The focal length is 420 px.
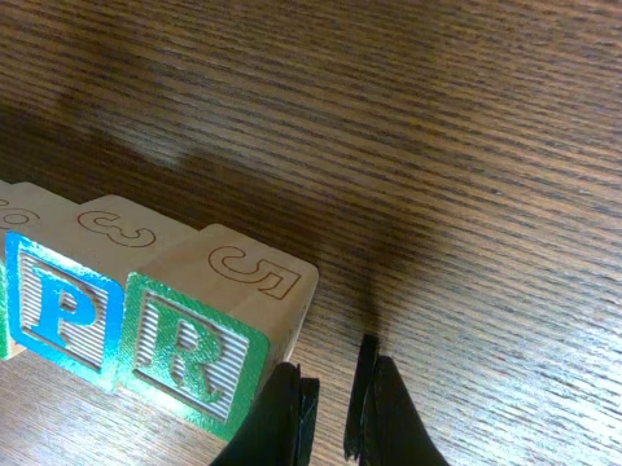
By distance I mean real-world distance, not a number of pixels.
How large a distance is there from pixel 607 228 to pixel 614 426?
0.151 feet

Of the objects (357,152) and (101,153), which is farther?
(101,153)

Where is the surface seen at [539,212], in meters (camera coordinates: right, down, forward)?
(0.045, -0.004, 0.082)

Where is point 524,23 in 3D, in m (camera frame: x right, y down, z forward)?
(0.037, -0.036, 0.073)

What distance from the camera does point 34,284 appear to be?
89 mm

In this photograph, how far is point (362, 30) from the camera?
81mm

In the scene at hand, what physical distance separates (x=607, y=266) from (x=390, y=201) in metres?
0.043

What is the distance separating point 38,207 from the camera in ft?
0.342

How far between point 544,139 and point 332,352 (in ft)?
0.224

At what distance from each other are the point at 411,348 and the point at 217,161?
6.4cm

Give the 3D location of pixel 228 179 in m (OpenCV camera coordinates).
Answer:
(-0.020, -0.013, 0.100)

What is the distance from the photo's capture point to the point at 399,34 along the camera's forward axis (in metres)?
0.079

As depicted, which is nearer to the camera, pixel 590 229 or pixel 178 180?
pixel 590 229

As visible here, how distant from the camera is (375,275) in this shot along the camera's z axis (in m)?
0.097

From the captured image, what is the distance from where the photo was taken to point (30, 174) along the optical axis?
11.9cm

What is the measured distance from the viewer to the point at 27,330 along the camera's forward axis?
0.095m

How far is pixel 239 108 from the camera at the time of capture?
94 millimetres

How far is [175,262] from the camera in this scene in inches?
3.37

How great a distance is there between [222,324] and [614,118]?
0.079 m

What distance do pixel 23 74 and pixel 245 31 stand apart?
0.214 ft

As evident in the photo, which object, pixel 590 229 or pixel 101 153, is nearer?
pixel 590 229
